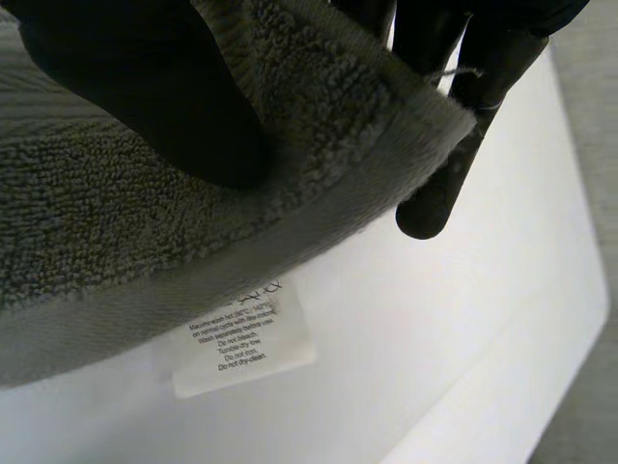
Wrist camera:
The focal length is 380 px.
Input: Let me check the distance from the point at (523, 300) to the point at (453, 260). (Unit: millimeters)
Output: 138mm.
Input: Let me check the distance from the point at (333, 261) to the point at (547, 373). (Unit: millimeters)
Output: 336mm.
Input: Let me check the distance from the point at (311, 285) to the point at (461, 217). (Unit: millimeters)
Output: 173mm.
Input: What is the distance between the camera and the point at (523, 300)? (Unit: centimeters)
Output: 38.8cm.
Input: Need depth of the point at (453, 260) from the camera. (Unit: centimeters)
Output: 31.1cm.
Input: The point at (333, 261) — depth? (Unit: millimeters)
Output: 230mm.
